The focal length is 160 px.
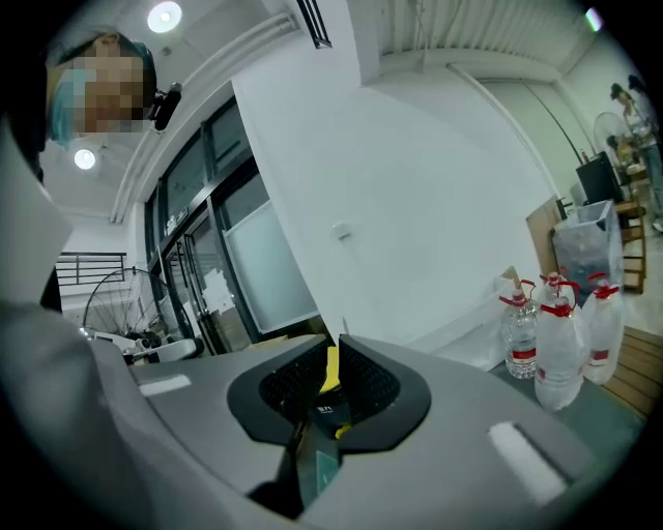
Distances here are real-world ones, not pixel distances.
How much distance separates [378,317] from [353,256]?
1.368 ft

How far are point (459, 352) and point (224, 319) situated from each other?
2.257 metres

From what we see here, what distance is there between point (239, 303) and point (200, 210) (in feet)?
4.530

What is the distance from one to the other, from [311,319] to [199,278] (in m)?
1.615

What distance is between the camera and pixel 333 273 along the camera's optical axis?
99.2cm

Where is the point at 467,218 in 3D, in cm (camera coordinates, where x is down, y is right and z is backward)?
(-27.2, 85.8, -79.1)

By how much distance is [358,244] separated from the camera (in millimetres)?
954

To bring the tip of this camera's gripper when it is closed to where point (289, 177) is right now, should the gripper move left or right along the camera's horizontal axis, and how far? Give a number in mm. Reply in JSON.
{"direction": "left", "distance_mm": 306}

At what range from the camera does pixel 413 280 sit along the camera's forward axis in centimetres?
88.2

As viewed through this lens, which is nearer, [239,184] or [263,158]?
[263,158]

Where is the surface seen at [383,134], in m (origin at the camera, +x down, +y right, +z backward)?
(-0.896, 0.361, -0.888)

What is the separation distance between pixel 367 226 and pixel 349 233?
118 mm

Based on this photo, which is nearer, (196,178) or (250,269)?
(250,269)

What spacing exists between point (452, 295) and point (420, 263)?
0.981ft

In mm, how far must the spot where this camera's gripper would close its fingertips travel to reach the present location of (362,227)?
903

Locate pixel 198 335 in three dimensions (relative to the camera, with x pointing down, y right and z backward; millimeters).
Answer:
(1061, -1909, -1704)

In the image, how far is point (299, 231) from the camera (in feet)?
3.400

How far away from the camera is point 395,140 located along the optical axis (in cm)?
87.4

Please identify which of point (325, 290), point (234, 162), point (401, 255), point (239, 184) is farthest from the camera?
point (239, 184)

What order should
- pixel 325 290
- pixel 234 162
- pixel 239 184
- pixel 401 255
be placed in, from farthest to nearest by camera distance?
pixel 239 184
pixel 234 162
pixel 325 290
pixel 401 255

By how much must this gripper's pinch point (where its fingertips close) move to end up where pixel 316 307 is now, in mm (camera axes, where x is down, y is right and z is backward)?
(367, -136, -1274)

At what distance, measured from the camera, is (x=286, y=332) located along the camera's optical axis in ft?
5.383

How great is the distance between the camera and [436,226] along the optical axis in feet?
2.764

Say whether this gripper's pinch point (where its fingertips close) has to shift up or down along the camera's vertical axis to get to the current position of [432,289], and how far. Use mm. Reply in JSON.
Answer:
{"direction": "down", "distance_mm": 116}

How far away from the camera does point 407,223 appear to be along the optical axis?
88.3 cm

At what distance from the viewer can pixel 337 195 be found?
975mm
